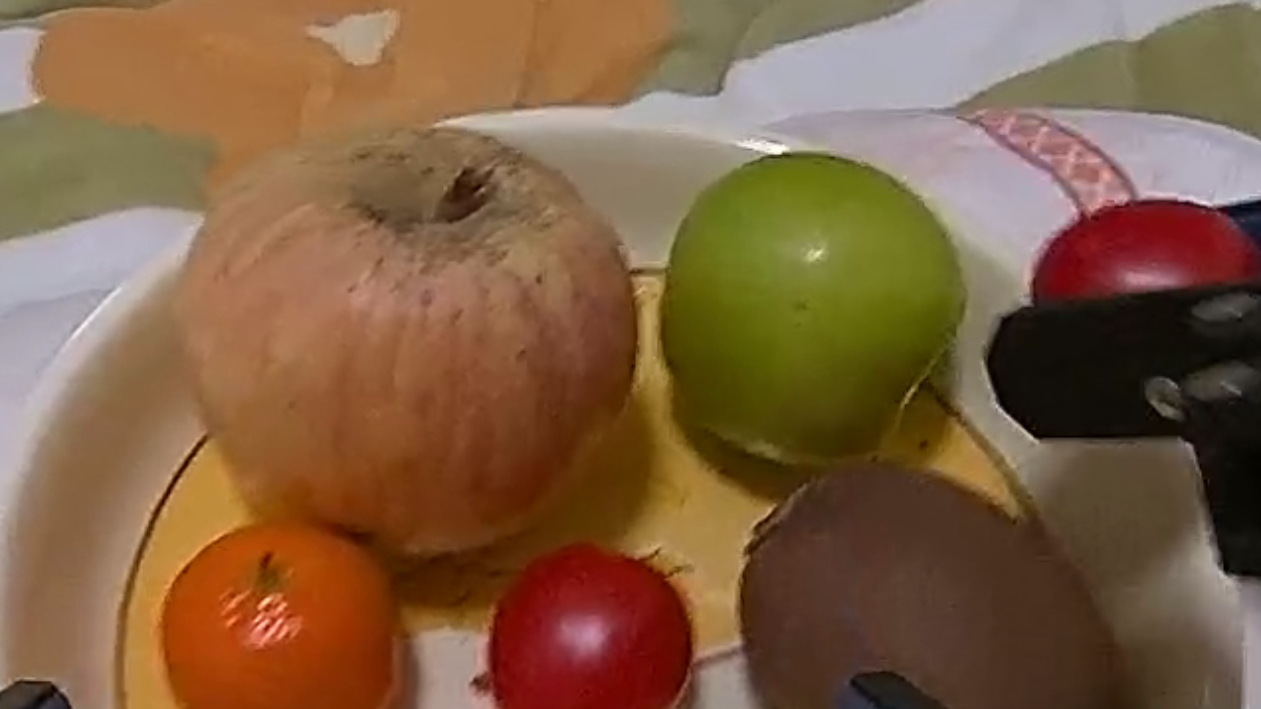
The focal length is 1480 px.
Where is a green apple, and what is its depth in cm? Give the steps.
Location: (816, 286)
Endpoints: (744, 448), (867, 166)
Size in pixels = √((867 - 744)² + (448 - 166)²) = 308 px
Actual size ≈ 5.2 cm
Distance = focal length · actual size / size in pixels = 1480 · 5.2 / 308 = 25.0 cm
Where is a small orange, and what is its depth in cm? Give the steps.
Location: (278, 616)
Endpoints: (165, 656), (401, 630)
Size in pixels = √((401 - 165)² + (656 - 630)²) = 237 px
Actual size ≈ 3.6 cm
Distance = focal length · actual size / size in pixels = 1480 · 3.6 / 237 = 22.5 cm
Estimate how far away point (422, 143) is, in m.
0.24
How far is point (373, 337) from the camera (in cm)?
20.8
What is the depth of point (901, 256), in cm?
23.6
